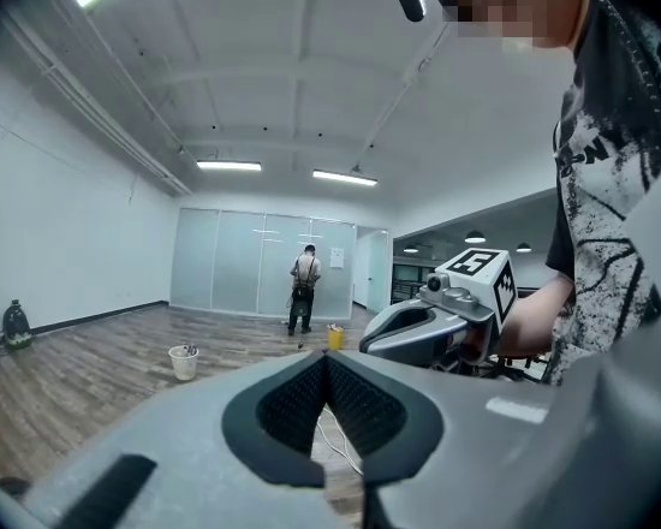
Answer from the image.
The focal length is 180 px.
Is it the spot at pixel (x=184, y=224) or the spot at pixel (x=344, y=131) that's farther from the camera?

the spot at pixel (x=184, y=224)

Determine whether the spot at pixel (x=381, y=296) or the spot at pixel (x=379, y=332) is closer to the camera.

the spot at pixel (x=379, y=332)

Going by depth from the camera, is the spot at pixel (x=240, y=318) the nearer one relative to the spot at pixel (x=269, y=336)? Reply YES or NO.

NO

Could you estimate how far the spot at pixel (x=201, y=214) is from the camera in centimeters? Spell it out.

three hundred sixty-one centimetres

